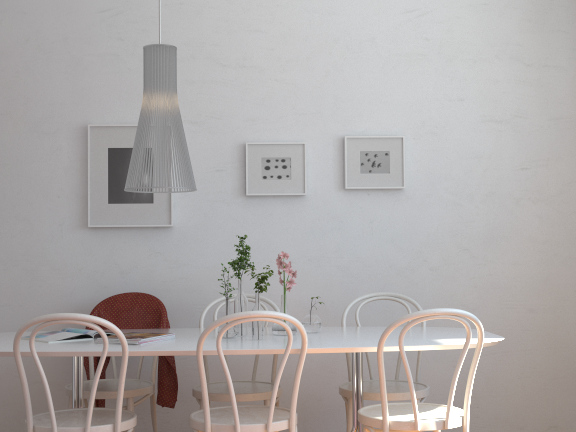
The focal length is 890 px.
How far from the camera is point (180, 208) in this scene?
457 cm

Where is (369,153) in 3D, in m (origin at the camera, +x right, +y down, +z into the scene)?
(0.42, -0.32, 4.59)

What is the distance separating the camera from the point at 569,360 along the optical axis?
4.65m

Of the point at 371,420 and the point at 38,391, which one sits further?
the point at 38,391

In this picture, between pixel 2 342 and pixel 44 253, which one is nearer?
pixel 2 342

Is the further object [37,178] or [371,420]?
[37,178]

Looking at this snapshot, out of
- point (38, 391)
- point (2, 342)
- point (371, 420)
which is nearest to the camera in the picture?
point (371, 420)

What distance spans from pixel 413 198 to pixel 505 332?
0.85 m

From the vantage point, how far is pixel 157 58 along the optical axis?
3.55 metres

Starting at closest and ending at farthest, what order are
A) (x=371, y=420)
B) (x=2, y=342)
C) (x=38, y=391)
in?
(x=371, y=420), (x=2, y=342), (x=38, y=391)

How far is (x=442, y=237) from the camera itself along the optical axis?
464 centimetres

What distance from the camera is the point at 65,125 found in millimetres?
4554

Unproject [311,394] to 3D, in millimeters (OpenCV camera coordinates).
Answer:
(121, 919, 4567)

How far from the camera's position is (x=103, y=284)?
4530mm

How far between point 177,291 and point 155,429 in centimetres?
74

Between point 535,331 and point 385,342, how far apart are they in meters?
1.59

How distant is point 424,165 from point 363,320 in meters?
0.87

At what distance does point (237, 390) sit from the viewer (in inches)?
153

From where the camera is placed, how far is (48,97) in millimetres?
4554

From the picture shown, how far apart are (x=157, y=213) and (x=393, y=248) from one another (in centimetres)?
123

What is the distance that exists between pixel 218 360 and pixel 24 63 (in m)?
1.83

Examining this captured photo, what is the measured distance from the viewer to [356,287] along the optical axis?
15.1 ft

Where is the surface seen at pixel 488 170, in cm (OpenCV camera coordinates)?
(105, -24, 467)
